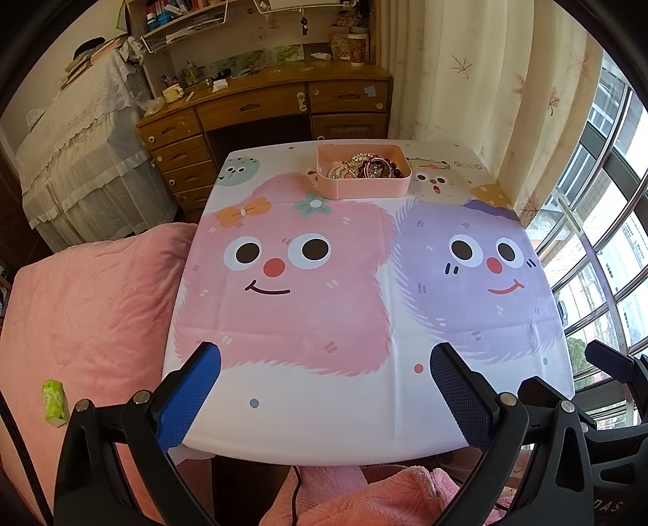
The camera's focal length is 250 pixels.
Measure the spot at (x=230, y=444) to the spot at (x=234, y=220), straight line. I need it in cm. 37.6 cm
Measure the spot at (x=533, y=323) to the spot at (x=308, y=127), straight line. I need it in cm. 110.3 cm
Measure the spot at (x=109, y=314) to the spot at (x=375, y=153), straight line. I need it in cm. 79.1 cm
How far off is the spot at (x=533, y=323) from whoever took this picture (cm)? 29.1 cm
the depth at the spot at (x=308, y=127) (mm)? 991 mm
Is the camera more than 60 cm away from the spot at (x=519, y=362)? no
